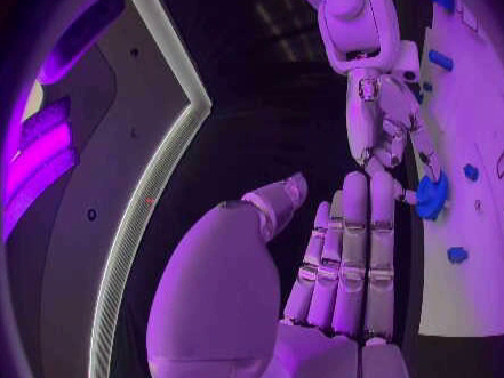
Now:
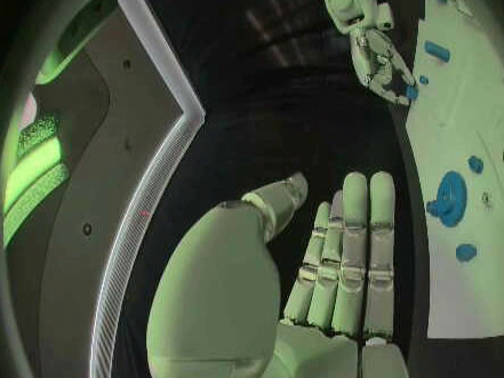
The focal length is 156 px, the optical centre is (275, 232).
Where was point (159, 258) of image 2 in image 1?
[162, 245]
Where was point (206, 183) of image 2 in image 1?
[211, 173]
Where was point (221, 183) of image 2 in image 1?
[226, 173]
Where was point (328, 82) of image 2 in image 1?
[336, 80]
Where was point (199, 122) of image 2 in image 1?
[205, 112]
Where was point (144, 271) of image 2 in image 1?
[147, 256]
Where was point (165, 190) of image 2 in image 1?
[170, 178]
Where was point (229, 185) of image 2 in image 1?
[234, 176]
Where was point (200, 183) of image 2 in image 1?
[205, 172]
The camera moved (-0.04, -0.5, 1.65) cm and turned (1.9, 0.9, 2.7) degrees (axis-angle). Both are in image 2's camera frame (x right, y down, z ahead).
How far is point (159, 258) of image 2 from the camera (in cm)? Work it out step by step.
In image 1: (162, 245)
Lens distortion: too large to triangulate
Depth by eye ≈ 78.9 cm
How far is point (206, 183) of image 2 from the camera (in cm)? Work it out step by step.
In image 1: (211, 173)
Lens distortion: too large to triangulate
Depth by eye ≈ 91.1 cm
